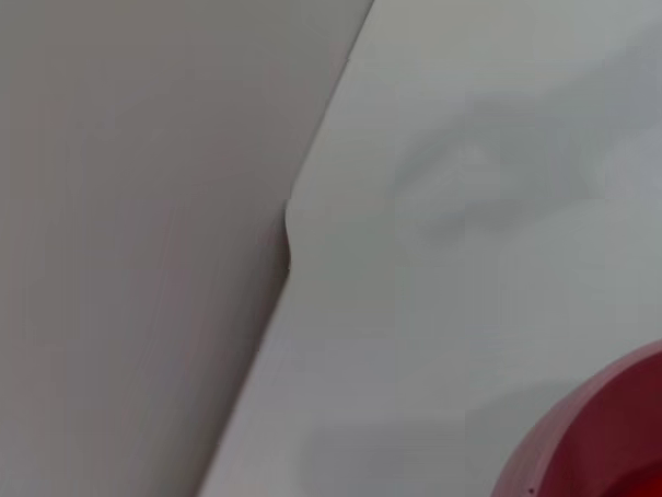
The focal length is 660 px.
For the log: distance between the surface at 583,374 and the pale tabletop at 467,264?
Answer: Around 0.083 meters.
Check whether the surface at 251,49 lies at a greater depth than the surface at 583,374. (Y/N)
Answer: Y.
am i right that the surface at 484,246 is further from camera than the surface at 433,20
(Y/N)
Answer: N.
